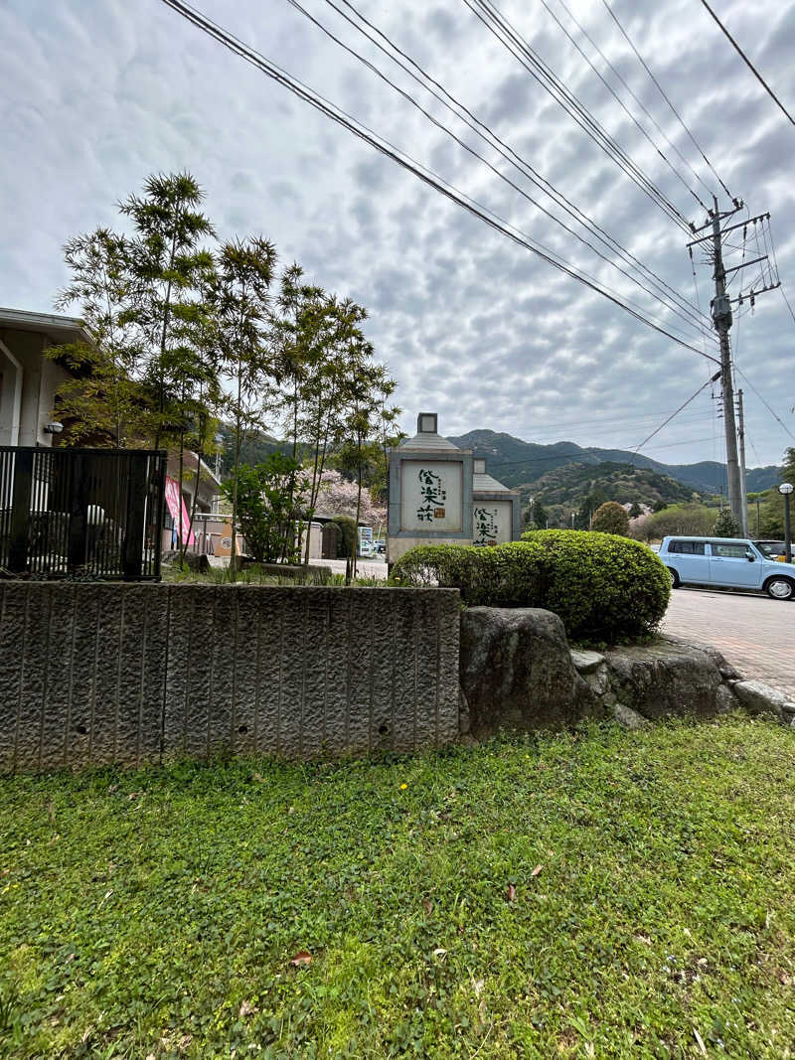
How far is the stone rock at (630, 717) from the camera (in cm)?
342.2
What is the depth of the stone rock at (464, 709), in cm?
321.7
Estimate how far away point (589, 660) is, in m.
3.51
